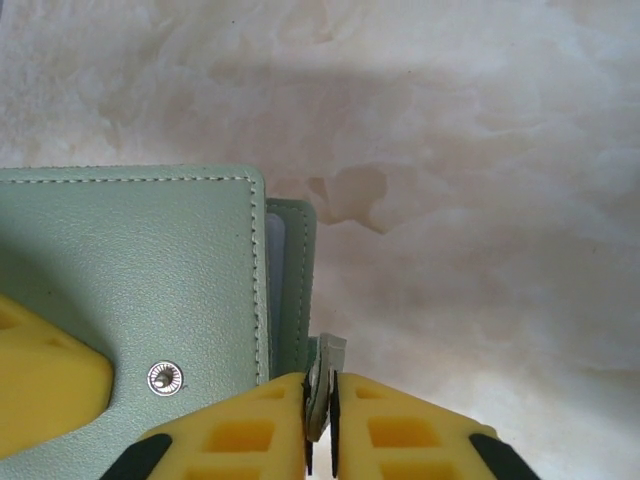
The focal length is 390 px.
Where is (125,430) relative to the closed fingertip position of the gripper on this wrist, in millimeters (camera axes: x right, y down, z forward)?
(-50, 12, 5)

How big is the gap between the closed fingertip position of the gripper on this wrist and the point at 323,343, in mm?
15

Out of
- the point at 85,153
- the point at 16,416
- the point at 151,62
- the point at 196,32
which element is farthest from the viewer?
the point at 85,153

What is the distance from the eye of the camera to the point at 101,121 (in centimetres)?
29.8

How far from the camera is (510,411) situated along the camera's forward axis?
12.9 cm

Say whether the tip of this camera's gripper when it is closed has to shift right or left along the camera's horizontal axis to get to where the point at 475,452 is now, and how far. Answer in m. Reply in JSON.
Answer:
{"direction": "right", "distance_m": 0.022}

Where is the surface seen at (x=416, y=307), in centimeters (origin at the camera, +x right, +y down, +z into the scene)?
(3.6, 2.4, 14.9)

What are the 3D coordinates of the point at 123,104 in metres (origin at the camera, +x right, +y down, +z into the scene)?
(-0.142, -0.101, 0.281)

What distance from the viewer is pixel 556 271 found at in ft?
0.41

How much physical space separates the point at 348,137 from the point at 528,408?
123mm

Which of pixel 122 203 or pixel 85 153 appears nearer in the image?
pixel 122 203

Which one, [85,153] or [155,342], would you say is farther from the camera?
[85,153]

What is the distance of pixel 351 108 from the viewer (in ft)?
0.56

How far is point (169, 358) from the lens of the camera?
95 millimetres

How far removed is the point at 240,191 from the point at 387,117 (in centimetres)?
9.3

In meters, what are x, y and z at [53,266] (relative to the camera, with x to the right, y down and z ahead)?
(-0.065, 0.005, 0.095)

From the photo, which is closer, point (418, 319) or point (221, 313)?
point (221, 313)

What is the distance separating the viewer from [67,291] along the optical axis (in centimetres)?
9.6

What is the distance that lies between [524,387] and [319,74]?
0.15m

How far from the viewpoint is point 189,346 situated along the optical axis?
0.309 feet

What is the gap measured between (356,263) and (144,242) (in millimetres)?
92

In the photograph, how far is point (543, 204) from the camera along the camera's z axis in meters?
0.13

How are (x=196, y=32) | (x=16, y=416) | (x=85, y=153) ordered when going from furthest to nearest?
(x=85, y=153)
(x=196, y=32)
(x=16, y=416)

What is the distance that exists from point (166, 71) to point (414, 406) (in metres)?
0.26

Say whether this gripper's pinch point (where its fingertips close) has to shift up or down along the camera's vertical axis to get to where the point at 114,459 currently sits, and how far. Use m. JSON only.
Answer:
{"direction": "down", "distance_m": 0.020}

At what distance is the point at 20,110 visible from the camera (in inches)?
15.48

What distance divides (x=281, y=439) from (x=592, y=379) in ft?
0.34
